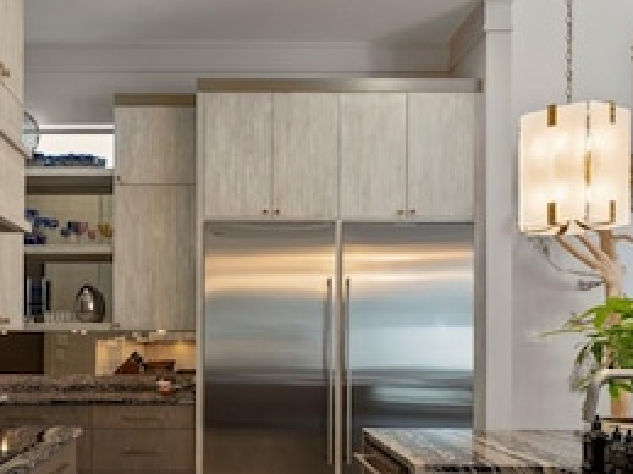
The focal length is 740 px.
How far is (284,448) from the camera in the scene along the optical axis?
461 centimetres

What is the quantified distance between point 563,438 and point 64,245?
3501 millimetres

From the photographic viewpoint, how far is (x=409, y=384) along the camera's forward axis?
4.71 m

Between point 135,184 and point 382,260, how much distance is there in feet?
5.69

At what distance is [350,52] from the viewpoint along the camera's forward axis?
18.5 feet

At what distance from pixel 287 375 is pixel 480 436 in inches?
73.1

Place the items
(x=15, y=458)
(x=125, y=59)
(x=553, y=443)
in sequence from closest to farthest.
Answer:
(x=15, y=458) → (x=553, y=443) → (x=125, y=59)

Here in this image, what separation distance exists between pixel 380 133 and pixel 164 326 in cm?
189

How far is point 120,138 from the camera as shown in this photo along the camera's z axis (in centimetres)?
503

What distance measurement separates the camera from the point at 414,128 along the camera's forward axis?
499 centimetres

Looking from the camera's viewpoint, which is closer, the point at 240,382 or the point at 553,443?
the point at 553,443

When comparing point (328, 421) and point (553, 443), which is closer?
point (553, 443)

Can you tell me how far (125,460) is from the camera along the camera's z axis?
460cm

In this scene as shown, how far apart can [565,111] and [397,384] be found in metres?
2.28

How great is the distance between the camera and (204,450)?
15.0 feet

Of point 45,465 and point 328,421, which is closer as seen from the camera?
point 45,465

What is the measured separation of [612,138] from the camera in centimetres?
279

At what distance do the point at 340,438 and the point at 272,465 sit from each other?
47 centimetres

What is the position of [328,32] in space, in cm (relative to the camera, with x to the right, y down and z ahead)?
(5, -138, 544)

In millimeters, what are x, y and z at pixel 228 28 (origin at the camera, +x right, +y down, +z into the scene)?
(-637, -1406, 5303)

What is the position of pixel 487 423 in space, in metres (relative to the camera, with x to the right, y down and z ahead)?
(1.07, 1.22, 4.79)

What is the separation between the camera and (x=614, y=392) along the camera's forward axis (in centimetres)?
227

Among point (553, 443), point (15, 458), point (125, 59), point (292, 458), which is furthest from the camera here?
point (125, 59)
